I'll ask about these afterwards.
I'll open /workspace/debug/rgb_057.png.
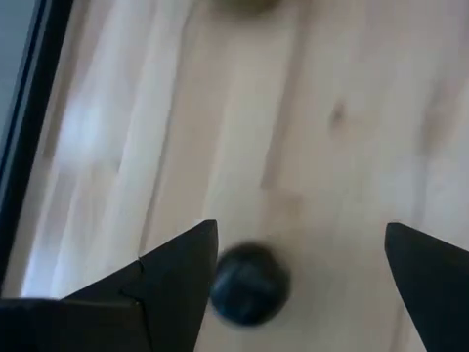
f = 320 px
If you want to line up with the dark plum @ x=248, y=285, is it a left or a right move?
Left.

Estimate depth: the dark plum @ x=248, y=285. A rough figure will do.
Approx. 20 cm.

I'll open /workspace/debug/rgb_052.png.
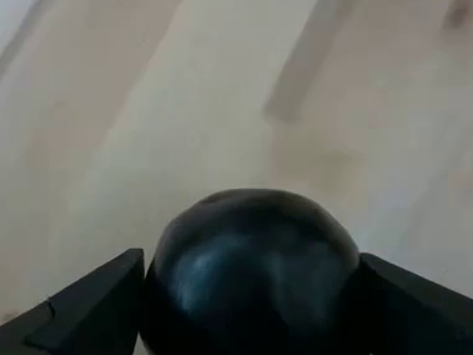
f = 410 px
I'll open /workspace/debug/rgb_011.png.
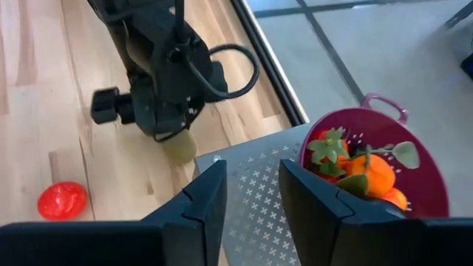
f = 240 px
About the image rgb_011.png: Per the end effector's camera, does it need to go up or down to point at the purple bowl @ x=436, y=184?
Down.

